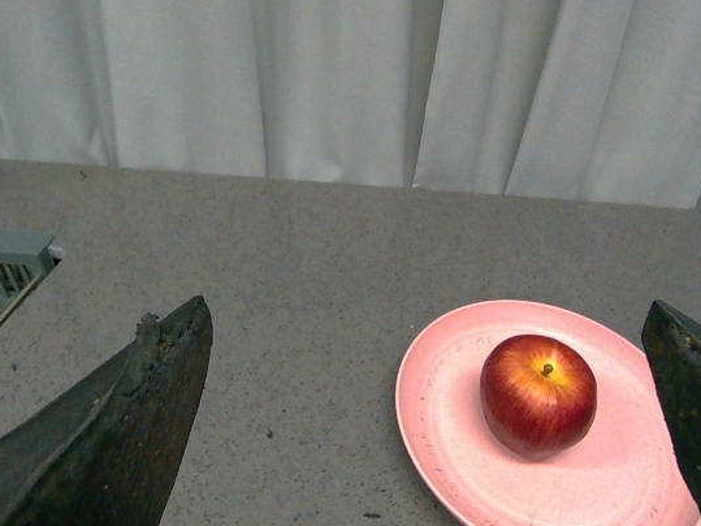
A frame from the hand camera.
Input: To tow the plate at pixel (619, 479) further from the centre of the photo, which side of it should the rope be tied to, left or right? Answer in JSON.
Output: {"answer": "right"}
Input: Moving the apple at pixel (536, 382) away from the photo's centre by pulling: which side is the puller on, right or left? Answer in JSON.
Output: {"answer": "right"}
